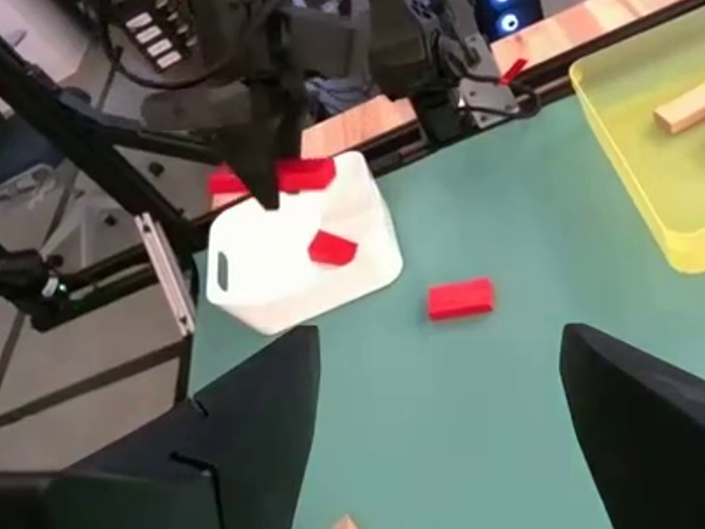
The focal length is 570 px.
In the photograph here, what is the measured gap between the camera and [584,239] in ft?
1.69

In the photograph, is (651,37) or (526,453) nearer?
(526,453)

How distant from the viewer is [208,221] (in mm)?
758

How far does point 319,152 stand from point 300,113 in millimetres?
397

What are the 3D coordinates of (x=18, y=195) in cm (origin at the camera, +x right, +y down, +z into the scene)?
(-128.1, -26.6, 228.7)

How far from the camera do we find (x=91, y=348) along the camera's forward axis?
7.346 feet

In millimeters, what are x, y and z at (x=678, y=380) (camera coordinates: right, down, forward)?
(47, 17, 77)

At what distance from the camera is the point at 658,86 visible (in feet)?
1.87

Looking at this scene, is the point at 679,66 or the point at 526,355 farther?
the point at 679,66

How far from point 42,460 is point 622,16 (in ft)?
6.98

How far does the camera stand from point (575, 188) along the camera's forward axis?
0.55 m

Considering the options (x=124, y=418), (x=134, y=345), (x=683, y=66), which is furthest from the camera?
(x=134, y=345)

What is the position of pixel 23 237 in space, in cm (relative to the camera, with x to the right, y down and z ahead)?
(-141.2, -11.7, 256.2)

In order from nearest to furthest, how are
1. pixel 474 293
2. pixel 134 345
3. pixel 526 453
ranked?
pixel 526 453, pixel 474 293, pixel 134 345

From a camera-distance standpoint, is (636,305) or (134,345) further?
(134,345)

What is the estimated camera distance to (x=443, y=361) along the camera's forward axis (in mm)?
513

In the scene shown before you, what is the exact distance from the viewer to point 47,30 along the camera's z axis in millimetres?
4053

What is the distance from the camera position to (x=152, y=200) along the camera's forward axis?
690mm

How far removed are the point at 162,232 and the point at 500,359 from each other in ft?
1.44

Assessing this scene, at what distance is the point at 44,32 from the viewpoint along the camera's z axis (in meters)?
4.02

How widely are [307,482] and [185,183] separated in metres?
2.27

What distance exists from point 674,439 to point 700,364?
0.41 meters

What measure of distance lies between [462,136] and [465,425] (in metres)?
0.35
